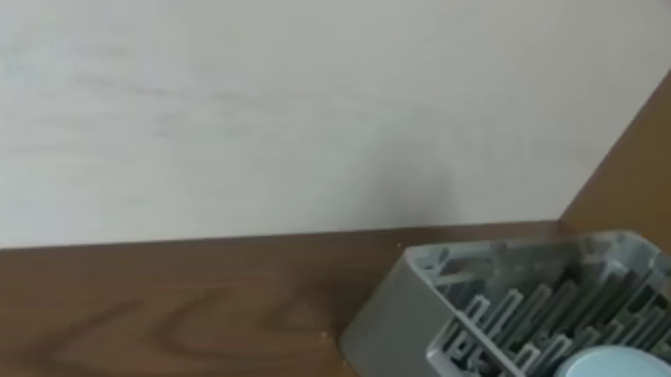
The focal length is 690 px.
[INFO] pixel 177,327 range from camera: 505 millimeters
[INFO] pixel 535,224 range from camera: 1057 millimeters
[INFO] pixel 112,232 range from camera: 550 millimeters
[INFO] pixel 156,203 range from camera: 560 millimeters
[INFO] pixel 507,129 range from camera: 845 millimeters
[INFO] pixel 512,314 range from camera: 697 millimeters
